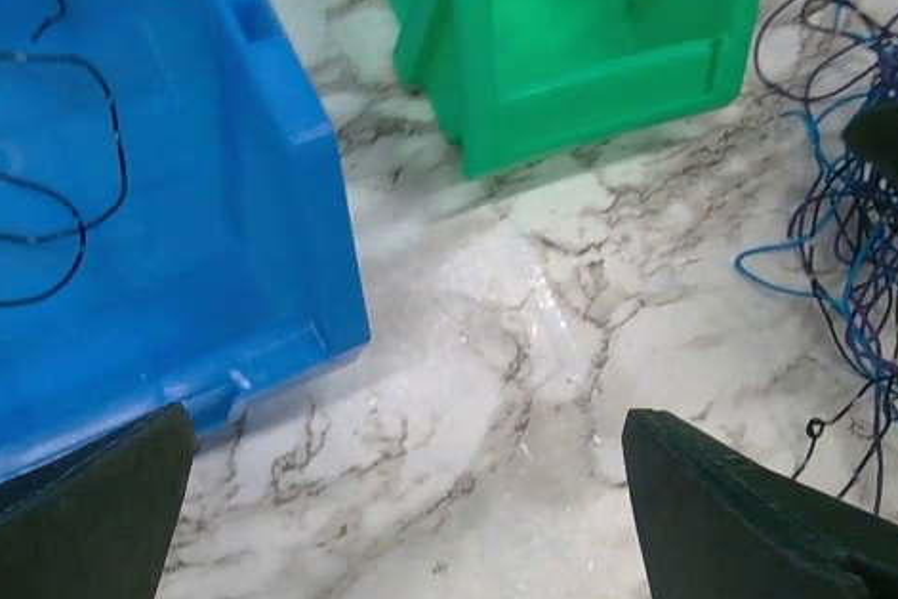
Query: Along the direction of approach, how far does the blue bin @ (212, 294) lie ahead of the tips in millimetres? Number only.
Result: 90
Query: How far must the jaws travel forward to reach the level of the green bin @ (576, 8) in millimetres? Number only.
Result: 230
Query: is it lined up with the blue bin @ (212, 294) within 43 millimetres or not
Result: nope
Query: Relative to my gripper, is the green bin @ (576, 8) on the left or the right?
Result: right
